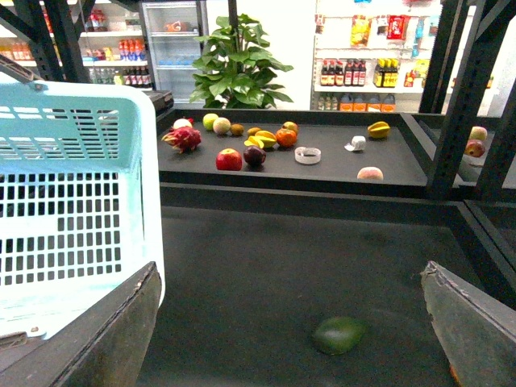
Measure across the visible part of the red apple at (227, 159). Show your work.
Actual size ≈ 9.0 cm
Opposite edges: (216, 159), (242, 159)
Size in the image = 242 − 216 = 26 px
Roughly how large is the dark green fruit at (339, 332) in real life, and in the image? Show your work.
Actual size ≈ 7.8 cm
Opposite edges: (321, 351), (353, 318)
Size in the image = √((353 − 321)² + (351 − 318)²) = 46 px
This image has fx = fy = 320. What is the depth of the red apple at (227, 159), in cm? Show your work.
Distance = focal length × actual size / size in the image = 320 × 9.0 / 26 = 110.8 cm
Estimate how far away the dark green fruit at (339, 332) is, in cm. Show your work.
Distance = focal length × actual size / size in the image = 320 × 7.8 / 46 = 54.3 cm
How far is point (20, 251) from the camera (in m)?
0.463
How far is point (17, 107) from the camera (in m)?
0.342
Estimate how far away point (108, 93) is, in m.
0.351
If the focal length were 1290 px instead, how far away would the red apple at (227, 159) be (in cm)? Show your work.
Distance = focal length × actual size / size in the image = 1290 × 9.0 / 26 = 446.5 cm
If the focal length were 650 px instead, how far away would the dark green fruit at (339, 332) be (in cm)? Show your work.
Distance = focal length × actual size / size in the image = 650 × 7.8 / 46 = 110.2 cm
